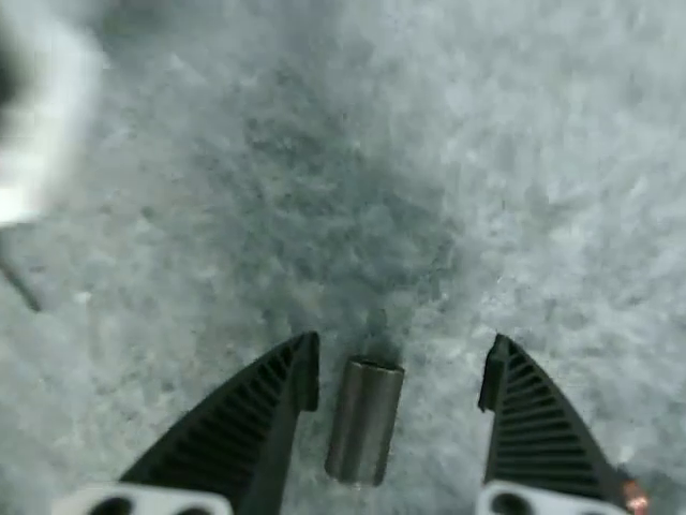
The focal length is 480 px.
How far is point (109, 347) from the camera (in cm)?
16.9
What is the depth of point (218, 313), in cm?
16.3
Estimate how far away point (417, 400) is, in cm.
15.0
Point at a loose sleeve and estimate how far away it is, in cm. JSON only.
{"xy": [366, 422], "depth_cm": 13.9}
